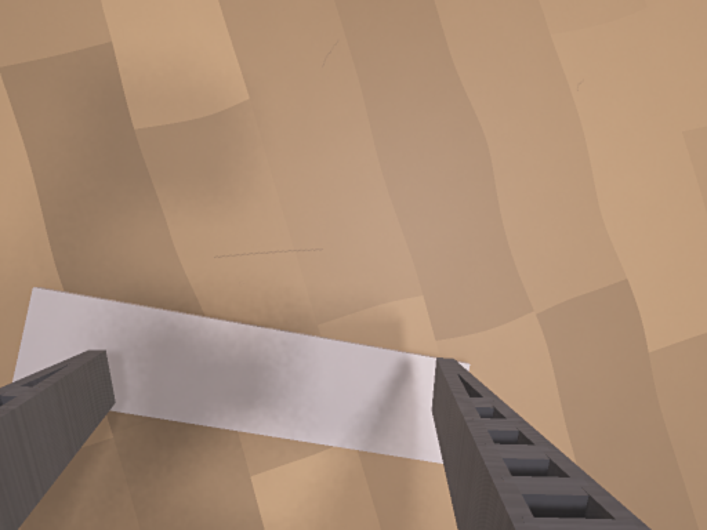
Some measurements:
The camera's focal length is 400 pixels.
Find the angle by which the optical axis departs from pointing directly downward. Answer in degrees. 4 degrees
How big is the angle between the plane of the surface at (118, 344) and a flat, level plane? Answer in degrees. 0 degrees
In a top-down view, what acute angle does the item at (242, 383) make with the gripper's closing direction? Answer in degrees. 9 degrees
